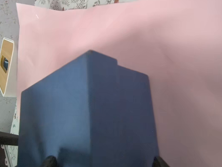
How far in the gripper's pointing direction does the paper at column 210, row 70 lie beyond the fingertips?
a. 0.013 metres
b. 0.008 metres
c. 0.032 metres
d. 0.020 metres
c
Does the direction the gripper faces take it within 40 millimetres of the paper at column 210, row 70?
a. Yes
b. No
b
